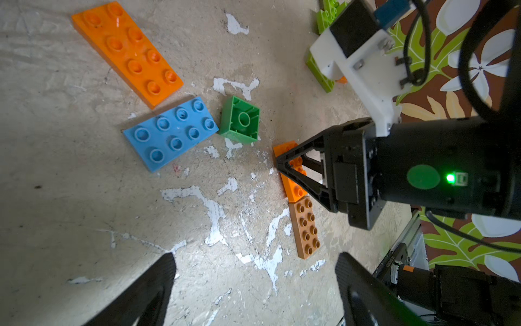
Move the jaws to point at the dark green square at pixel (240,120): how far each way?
Left 1.6 cm, up 4.1 cm.
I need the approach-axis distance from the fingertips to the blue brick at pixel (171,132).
7.1 cm.
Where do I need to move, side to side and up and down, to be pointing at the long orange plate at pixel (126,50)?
Left 9.1 cm, up 9.4 cm.
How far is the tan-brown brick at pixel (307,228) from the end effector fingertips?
14.6 cm.
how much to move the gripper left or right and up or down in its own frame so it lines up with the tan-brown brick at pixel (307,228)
Right 6.1 cm, down 8.4 cm.
